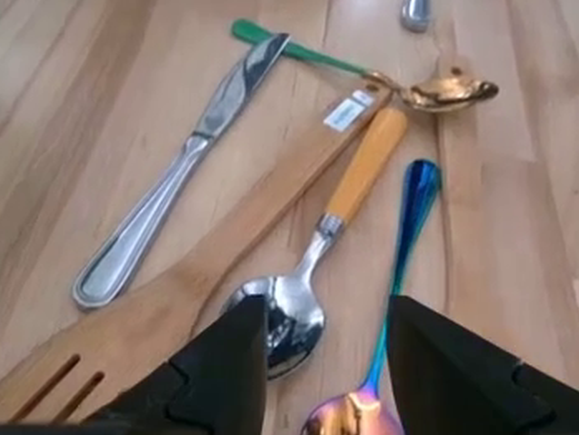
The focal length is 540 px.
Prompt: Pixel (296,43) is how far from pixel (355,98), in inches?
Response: about 2.5 inches

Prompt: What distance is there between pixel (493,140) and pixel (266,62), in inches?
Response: about 5.7 inches

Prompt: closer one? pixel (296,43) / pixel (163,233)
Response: pixel (163,233)

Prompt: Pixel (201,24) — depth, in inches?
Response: about 13.8 inches

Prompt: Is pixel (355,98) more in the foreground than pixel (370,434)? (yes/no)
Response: no

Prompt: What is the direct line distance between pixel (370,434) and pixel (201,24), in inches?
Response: about 10.7 inches

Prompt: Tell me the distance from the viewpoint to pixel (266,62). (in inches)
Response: about 13.0 inches

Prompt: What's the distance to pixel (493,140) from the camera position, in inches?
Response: about 12.6 inches

